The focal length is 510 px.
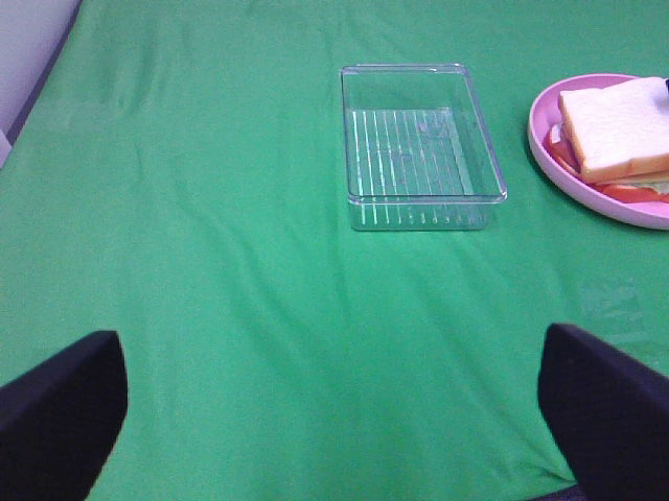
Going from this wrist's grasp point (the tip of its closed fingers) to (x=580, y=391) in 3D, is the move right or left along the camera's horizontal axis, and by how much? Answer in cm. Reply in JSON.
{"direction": "right", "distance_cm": 5.0}

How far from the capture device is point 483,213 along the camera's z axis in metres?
0.458

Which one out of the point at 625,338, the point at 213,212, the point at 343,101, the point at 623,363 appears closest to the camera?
the point at 623,363

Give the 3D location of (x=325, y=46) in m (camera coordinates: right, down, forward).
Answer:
(-0.009, -0.227, 0.647)

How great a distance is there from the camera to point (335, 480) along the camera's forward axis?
12.92 inches

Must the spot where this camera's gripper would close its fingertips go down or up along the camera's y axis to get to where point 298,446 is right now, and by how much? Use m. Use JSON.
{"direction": "down", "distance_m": 0.112}

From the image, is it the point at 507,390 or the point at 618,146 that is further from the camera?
the point at 618,146

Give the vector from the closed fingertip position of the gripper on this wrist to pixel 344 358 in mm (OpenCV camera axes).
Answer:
(9, 65, 260)

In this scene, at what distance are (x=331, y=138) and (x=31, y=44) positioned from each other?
36.5 cm

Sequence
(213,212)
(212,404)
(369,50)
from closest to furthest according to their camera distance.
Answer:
(212,404) < (213,212) < (369,50)

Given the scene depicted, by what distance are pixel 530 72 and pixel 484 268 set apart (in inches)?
12.09

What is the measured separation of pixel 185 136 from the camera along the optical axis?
1.744 feet

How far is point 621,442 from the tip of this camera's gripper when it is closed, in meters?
0.059

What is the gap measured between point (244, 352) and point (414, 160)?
257mm

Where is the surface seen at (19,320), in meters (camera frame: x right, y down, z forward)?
(-0.237, 0.071, 0.393)

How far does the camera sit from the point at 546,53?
64.9 centimetres

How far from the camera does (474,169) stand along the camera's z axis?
502 millimetres

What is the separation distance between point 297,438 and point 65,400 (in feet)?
0.894

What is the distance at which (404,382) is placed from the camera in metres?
0.370

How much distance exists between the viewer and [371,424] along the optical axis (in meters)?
0.351

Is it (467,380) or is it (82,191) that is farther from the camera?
(82,191)

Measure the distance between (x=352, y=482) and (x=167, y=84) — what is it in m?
0.460

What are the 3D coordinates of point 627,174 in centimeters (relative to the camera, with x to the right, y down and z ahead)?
(26.2, -4.7, 46.2)

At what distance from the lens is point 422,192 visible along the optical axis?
0.490m

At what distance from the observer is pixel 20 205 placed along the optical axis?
46.6 cm

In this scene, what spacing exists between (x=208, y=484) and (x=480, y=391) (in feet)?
0.631

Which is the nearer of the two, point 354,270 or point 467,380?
point 467,380
